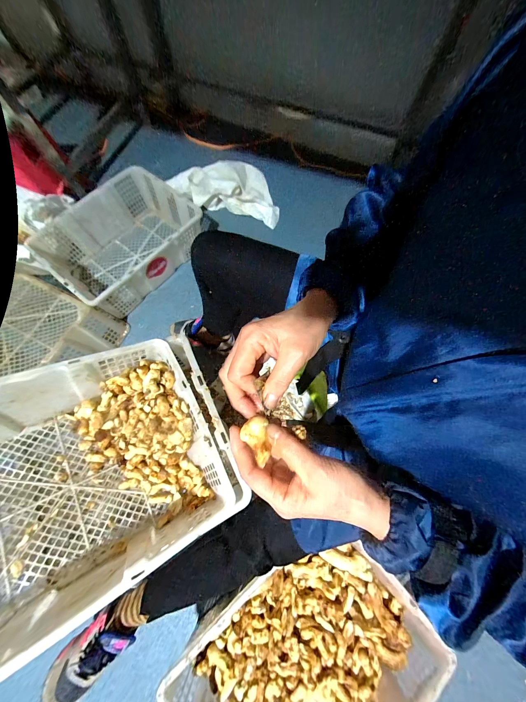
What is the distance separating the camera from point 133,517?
477 mm

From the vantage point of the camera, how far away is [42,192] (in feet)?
2.773

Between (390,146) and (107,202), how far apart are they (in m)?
0.921

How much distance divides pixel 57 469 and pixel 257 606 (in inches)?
20.83

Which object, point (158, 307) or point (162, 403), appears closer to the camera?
point (162, 403)

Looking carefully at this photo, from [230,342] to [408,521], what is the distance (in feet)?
2.047

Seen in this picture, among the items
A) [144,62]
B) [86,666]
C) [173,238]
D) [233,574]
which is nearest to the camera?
[233,574]

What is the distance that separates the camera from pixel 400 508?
20.9cm

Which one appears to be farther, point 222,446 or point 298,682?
point 298,682

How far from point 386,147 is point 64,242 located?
103.9 centimetres

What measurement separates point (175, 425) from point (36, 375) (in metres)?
0.241

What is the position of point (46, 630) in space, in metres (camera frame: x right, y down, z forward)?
(-0.262, 0.339, 0.297)

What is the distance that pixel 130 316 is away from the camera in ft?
2.827

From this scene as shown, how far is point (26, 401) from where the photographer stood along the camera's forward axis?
16.93 inches

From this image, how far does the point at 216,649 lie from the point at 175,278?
3.412ft

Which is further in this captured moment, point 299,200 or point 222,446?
point 299,200

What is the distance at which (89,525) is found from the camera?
0.452m

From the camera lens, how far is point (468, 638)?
19.0cm

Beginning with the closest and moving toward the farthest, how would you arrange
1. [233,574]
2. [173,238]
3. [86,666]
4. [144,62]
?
[233,574] → [86,666] → [173,238] → [144,62]

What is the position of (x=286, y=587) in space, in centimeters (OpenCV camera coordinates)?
(5.2, 53.2, 55.3)

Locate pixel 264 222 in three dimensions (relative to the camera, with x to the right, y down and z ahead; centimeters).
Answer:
(0.4, -53.8, 102.6)

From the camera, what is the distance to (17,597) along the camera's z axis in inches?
15.15

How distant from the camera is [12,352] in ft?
2.130
